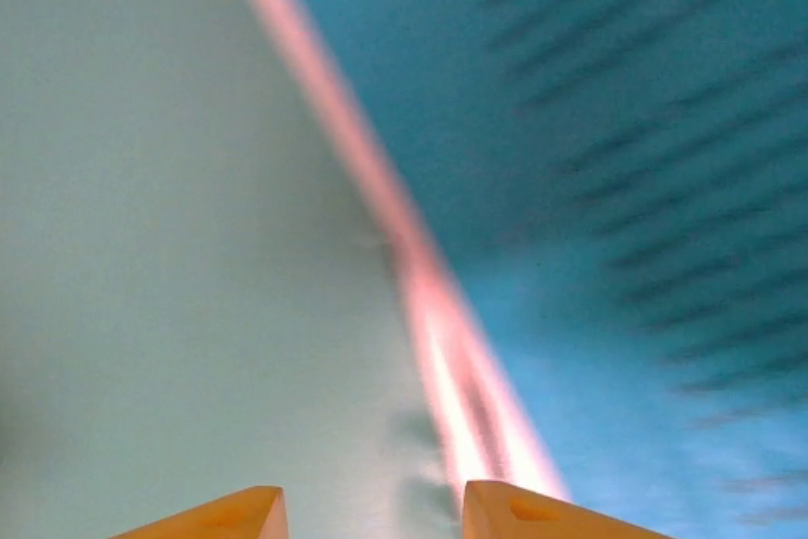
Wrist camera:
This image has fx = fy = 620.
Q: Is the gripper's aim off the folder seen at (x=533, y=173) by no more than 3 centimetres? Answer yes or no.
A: No.
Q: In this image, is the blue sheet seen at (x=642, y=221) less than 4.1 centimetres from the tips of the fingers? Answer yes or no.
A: No.
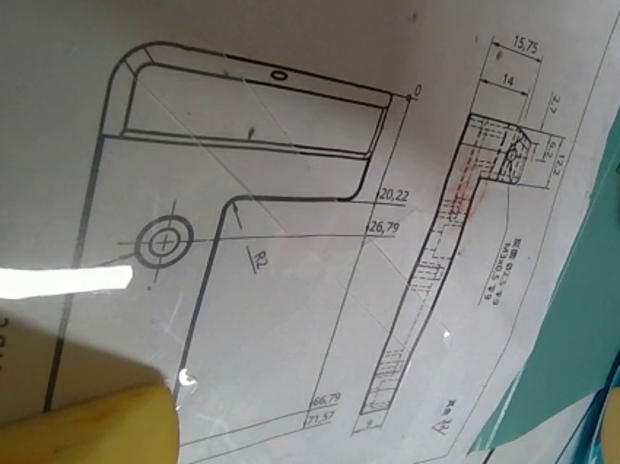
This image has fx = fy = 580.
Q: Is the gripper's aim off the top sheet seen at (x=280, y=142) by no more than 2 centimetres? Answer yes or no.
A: No.
